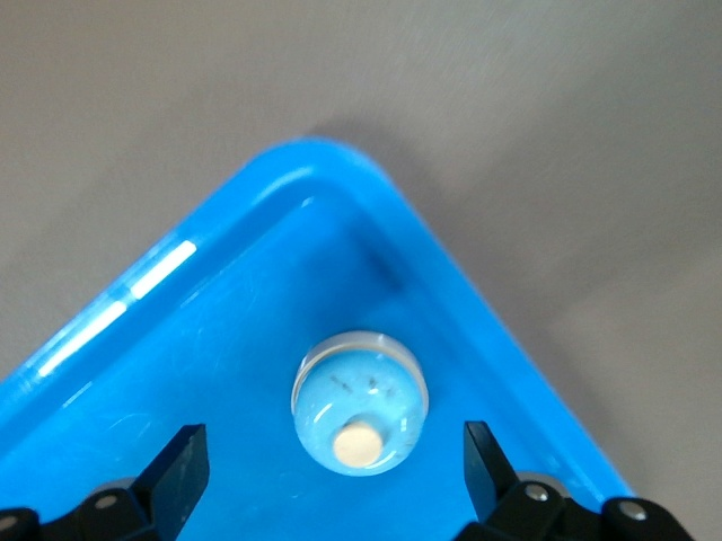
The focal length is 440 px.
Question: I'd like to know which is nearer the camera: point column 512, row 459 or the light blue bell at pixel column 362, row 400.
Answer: light blue bell at pixel column 362, row 400

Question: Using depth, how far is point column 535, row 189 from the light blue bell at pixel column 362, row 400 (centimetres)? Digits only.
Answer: 12.0

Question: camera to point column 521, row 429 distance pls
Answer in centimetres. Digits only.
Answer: 21.0

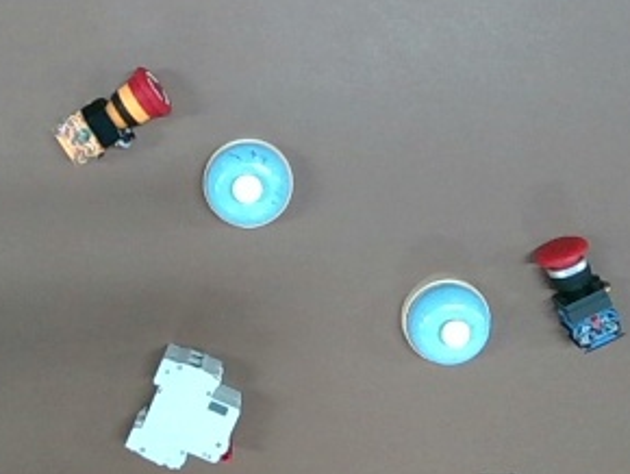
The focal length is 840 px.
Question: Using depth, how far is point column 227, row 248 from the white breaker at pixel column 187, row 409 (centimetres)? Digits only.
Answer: 11.7

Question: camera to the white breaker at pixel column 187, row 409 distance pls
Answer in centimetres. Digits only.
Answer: 60.1

